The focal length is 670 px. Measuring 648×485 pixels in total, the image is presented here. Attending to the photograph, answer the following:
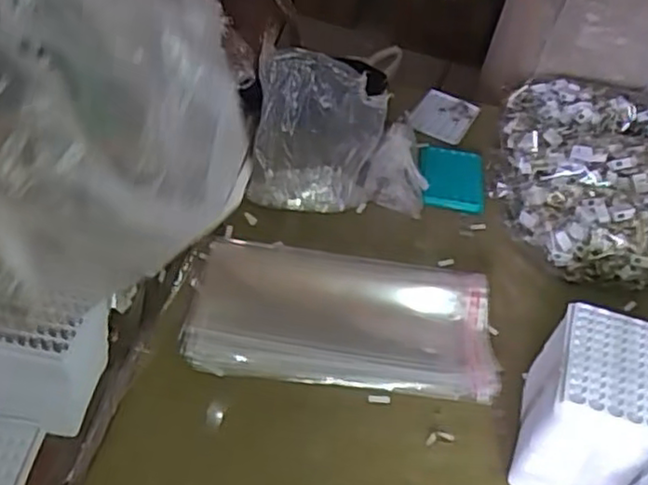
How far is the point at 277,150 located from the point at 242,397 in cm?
34.4

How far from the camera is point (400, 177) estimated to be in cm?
91.8

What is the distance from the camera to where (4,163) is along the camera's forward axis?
0.257 m

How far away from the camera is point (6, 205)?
0.278 metres

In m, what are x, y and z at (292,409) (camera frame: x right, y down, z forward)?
(-0.032, 0.172, 0.704)

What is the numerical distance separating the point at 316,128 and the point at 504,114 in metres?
0.350

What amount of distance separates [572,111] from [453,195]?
0.246 meters

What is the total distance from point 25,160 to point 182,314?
20.94 inches

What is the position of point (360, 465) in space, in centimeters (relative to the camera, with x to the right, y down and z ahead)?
(3.7, 21.9, 66.7)

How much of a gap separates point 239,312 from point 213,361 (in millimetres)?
70

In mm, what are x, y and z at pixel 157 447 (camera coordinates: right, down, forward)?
(-161, 198, 662)

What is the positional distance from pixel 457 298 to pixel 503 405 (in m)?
0.139

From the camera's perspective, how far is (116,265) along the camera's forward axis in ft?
1.155

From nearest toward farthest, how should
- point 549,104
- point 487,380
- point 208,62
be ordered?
1. point 208,62
2. point 487,380
3. point 549,104

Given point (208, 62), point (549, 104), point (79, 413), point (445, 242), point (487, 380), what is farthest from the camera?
point (549, 104)

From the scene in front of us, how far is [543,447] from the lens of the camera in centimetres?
61.3

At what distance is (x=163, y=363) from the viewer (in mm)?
726

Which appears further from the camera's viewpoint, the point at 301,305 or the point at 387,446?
the point at 301,305

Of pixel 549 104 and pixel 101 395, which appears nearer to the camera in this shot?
pixel 101 395

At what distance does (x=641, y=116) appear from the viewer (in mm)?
1004

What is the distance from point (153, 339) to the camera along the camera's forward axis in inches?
29.34

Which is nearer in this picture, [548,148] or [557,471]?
[557,471]

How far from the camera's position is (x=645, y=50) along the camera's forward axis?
1.021 m
